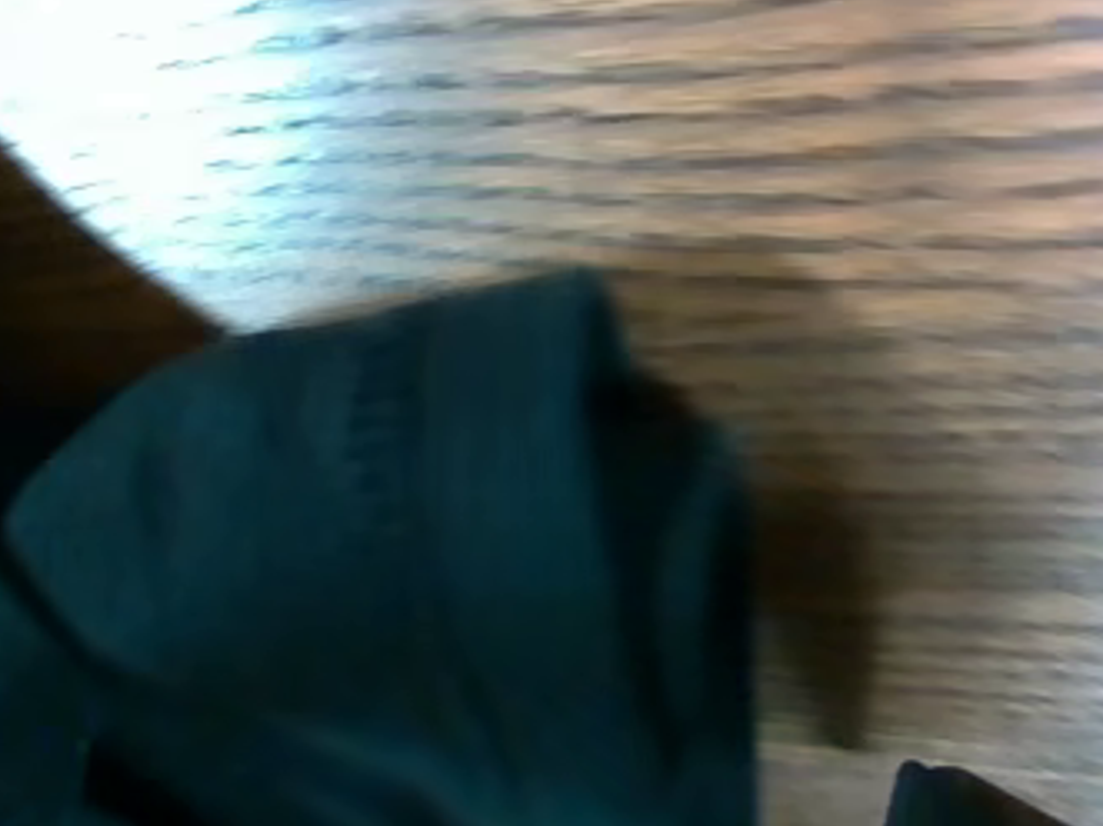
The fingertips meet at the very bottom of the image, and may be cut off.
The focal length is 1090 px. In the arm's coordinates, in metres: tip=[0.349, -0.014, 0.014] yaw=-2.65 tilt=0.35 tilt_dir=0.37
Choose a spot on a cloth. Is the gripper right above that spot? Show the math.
Cloth: at (278, 714)
Going straight down, the gripper lands at: (439, 746)
Error right in the picture: about -0.016 m
Error up in the picture: about 0.000 m
Picture right, in the arm's axes = (cos(yaw), sin(yaw)) = (cos(-2.65), sin(-2.65)) = (-0.882, -0.472)
Picture up, in the arm's axes = (-sin(yaw), cos(yaw)) = (0.472, -0.882)
Move = error right * picture right + error up * picture up = -0.016 * (-0.882, -0.472) + 0.000 * (0.472, -0.882) = (0.014, 0.008) m
Goal = tip + move = (0.349, -0.014) + (0.014, 0.008) = (0.363, -0.006) m
Distance to move = sqrt(0.014^2 + 0.008^2) = 0.016 m
Lined up (within 0.02 m)? 0.016 < 0.02, so yes
